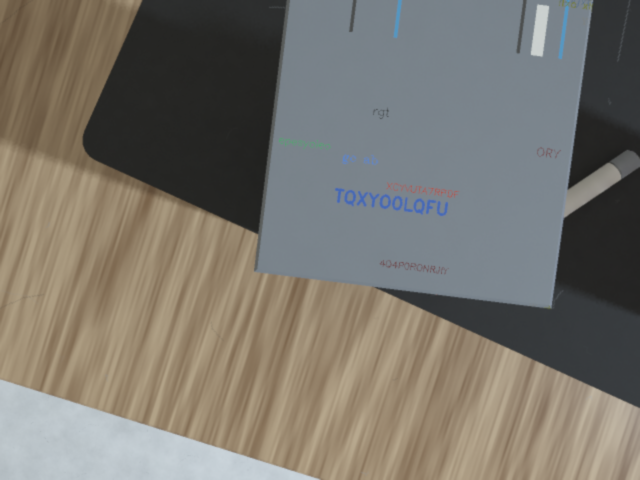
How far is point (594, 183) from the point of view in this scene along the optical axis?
33.2cm

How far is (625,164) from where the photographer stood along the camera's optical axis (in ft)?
1.087

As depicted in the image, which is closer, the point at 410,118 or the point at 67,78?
the point at 410,118

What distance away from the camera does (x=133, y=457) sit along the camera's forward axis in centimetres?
122.7

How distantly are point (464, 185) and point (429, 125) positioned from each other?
16mm

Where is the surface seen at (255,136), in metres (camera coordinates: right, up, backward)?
(-0.035, 0.057, -0.341)

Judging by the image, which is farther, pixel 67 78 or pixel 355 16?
pixel 67 78

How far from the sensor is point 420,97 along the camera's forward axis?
0.467ft

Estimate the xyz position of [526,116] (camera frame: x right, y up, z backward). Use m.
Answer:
(0.048, 0.028, -0.143)

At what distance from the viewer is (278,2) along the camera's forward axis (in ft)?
1.111

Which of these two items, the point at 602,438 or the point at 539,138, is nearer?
the point at 539,138

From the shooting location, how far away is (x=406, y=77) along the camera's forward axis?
0.466 ft

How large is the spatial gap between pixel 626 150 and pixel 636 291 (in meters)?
0.078

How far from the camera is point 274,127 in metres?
0.142

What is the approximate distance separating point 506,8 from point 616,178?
0.224 meters

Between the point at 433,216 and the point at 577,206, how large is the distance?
0.726 ft

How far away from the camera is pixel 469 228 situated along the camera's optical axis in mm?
143
